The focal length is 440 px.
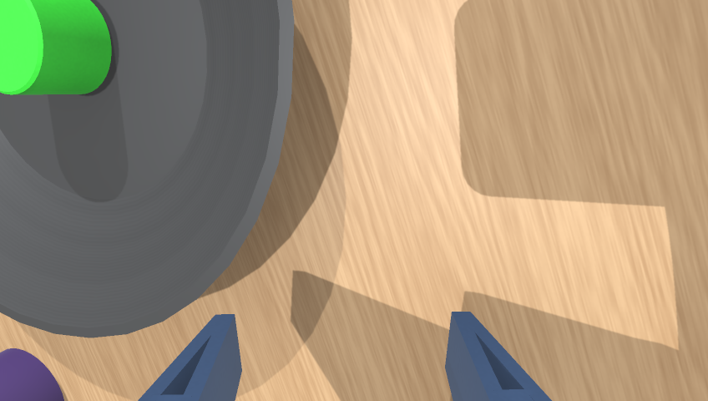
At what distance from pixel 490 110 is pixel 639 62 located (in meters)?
0.03

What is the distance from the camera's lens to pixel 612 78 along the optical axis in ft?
0.29

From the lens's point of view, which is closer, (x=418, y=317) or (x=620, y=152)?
(x=620, y=152)

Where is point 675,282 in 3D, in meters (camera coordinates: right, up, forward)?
(0.068, -0.017, 0.093)

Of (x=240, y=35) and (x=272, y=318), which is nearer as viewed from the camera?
(x=240, y=35)

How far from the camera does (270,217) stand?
0.12 m

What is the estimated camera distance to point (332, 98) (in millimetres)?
107

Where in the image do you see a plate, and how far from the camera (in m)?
[144, 166], 0.126 m

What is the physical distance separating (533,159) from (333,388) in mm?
84

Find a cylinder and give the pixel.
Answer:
(53,47)

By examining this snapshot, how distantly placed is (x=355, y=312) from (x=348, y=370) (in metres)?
0.02

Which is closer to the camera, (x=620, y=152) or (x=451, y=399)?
(x=620, y=152)

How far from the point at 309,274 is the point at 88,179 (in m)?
0.07

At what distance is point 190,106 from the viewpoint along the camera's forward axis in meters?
0.12

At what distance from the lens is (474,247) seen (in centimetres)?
10.5

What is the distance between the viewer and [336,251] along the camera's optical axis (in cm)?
11.7

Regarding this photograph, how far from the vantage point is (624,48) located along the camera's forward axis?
0.09m

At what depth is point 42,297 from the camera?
0.13 meters

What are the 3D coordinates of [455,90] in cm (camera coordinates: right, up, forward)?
(2.3, 2.5, 9.8)
